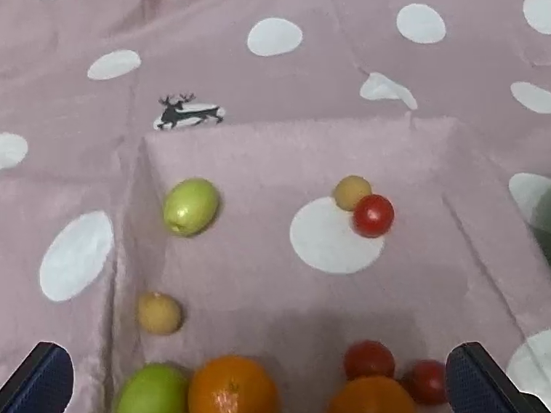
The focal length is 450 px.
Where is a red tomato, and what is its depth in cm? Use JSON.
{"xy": [375, 212], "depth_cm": 30.6}
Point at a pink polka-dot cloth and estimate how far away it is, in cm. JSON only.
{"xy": [444, 48], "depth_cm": 51.6}
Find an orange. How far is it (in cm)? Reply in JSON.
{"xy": [234, 403], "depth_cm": 19.9}
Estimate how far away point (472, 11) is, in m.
0.53
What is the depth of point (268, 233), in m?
0.33
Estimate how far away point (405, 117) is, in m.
0.37
